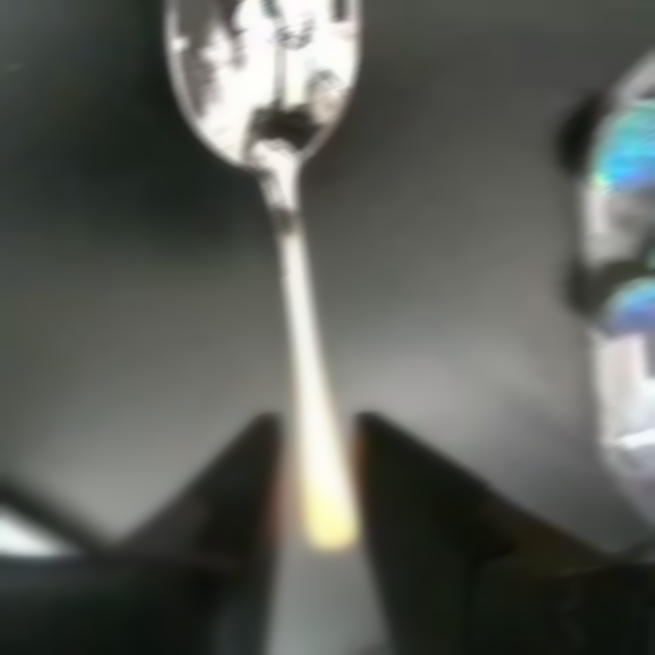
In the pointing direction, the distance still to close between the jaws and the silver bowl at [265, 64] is 2.7 centimeters.
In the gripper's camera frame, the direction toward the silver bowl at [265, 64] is up.
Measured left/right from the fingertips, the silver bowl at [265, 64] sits 0.9 centimeters to the left.
